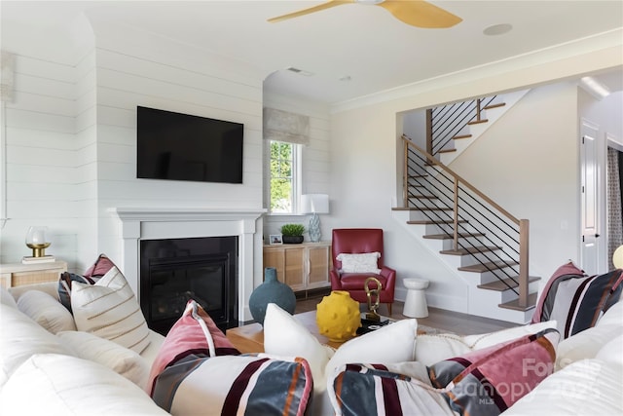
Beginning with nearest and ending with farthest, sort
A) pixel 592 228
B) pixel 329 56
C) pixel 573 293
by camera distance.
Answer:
pixel 573 293
pixel 329 56
pixel 592 228

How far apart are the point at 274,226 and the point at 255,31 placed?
272 centimetres

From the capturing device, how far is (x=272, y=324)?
3.54 feet

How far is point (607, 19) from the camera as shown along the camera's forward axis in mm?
3355

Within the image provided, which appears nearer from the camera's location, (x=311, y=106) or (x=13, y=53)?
(x=13, y=53)

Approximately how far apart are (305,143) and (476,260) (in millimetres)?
2962

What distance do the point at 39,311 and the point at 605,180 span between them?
7.30 m

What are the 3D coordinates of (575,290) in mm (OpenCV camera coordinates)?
(1092, 342, 1611)

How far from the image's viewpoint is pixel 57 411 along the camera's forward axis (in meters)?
0.58

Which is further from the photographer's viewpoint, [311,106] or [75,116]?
[311,106]

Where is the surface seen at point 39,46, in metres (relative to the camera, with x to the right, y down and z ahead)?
(-2.49, -1.48, 3.56)

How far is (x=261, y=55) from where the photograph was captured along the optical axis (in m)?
4.14

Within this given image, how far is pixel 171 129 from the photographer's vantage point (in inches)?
151

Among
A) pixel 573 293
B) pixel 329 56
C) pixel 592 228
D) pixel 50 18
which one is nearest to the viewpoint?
pixel 573 293

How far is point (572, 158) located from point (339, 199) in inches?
123

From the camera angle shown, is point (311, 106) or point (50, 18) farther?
point (311, 106)

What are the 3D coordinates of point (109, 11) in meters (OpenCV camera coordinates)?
(-1.67, -1.63, 3.22)

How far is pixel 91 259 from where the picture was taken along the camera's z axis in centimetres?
353

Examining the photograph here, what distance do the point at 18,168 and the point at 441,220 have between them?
5.09 m

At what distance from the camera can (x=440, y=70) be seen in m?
4.58

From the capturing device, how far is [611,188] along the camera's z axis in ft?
21.6

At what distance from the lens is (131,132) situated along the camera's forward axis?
364 centimetres

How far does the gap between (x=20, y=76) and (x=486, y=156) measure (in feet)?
18.4
